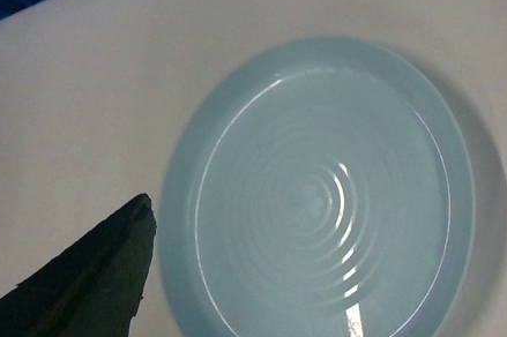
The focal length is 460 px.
The separation between the fingertips and the pale blue round plastic tray measures 151 millimetres.
